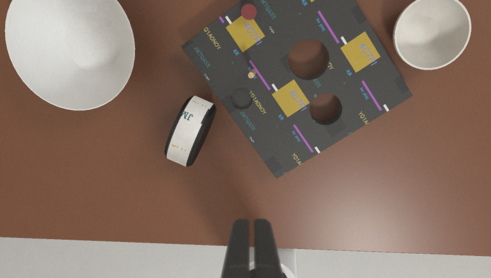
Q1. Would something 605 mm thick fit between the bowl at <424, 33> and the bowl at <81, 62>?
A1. no

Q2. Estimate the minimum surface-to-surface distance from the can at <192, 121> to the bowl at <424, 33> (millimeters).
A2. 219 mm

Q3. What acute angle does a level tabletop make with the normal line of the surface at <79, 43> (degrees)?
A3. 90°

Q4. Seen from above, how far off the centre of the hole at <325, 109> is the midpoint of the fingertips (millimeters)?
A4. 79 mm

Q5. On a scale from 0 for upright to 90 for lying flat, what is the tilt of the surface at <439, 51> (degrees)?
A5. 44°

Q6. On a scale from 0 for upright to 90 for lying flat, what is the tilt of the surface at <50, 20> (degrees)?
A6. 40°

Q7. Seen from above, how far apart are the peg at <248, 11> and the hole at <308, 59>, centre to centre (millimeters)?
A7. 89 mm

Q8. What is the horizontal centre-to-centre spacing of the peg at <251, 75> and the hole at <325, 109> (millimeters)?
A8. 99 mm

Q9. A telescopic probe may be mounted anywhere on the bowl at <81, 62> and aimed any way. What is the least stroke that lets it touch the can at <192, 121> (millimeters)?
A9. 69 mm

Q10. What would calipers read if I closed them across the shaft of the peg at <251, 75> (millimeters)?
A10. 7 mm

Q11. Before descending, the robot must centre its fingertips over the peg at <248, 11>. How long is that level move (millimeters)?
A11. 71 mm

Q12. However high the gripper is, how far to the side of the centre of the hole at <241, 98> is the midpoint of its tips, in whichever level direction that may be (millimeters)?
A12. 58 mm

